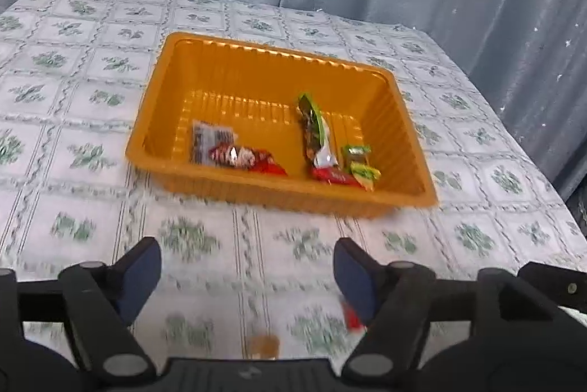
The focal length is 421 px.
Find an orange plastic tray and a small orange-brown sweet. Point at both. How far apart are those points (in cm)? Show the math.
Orange plastic tray: at (378, 80), depth ≈ 48.7 cm
Small orange-brown sweet: at (264, 346), depth ≈ 28.1 cm
Offset across the image ≈ 26.7 cm
Depth offset = 48.7 - 28.1 = 20.6 cm
Straight-line distance = √(offset across the image² + depth offset²) = √(26.7² + 20.6²) = 33.7 cm
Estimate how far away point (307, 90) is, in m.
0.50
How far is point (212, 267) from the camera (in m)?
0.33
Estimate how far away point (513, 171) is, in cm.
49.5
